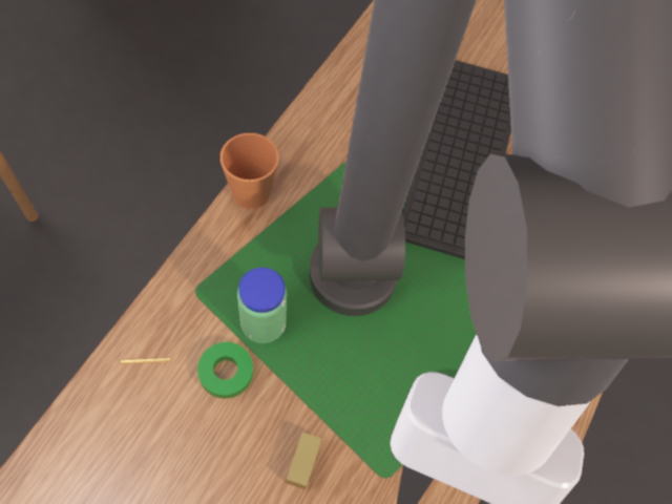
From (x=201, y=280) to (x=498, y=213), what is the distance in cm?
74.6

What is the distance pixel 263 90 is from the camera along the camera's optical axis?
82.08 inches

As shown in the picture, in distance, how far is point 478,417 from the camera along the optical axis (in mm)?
396

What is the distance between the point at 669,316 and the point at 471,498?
2.223 ft

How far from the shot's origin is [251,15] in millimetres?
2211

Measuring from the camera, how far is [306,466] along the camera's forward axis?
0.888 metres

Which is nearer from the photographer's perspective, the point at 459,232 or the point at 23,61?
the point at 459,232

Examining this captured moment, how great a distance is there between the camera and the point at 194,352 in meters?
0.973

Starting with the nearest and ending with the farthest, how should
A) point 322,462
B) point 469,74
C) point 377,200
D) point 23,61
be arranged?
point 377,200 < point 322,462 < point 469,74 < point 23,61

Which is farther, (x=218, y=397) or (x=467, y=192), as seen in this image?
(x=467, y=192)

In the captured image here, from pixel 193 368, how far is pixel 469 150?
1.747 feet

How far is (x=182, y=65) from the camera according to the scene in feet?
6.903

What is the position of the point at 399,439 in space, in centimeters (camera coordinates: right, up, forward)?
(4.0, -11.7, 45.5)

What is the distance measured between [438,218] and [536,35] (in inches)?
30.80

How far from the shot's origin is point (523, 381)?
1.175 feet

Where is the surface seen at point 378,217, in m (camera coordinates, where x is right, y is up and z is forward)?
(0.047, 0.037, 0.795)

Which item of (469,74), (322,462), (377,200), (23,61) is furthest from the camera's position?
(23,61)

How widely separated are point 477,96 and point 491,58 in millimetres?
109

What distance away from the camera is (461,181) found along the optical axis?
1109 millimetres

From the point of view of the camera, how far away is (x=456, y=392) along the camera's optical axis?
1.364 ft

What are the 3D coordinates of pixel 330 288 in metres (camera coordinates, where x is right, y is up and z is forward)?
(-0.008, -0.049, 0.989)

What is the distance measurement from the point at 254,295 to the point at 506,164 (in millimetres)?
603
